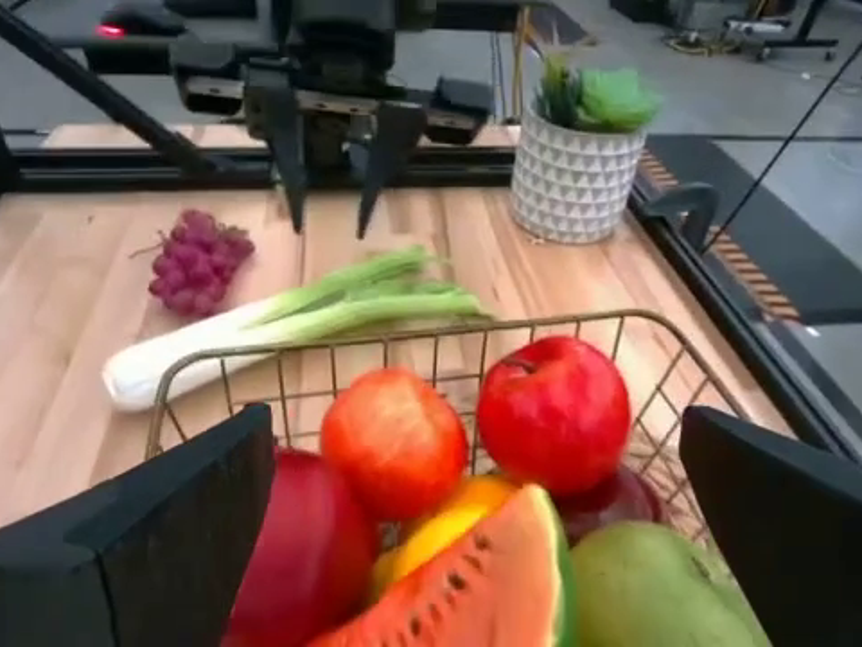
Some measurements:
For the green pear at <658, 592> to line up with the gripper, a person would need to move it in this view to the left.
In this photo, the way the watermelon slice at <485, 599> must go, left or right, to reach the green pear at <658, 592> is right.
